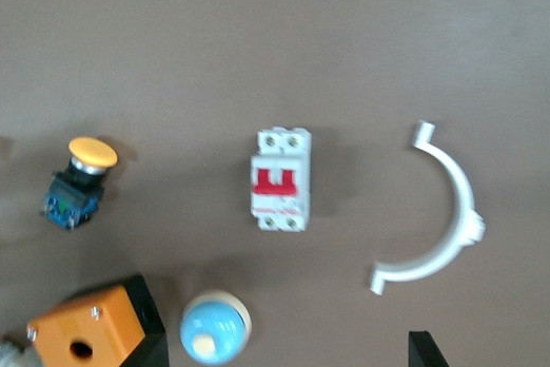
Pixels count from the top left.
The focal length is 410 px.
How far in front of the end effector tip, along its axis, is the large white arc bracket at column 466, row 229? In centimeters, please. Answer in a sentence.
Only counting the approach direction, the large white arc bracket at column 466, row 229 is forward of the fingertip plane by 17.3 cm.

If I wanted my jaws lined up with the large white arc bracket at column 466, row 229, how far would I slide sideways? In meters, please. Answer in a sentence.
The side-to-side move that centers the gripper on the large white arc bracket at column 466, row 229 is 0.137 m to the right.

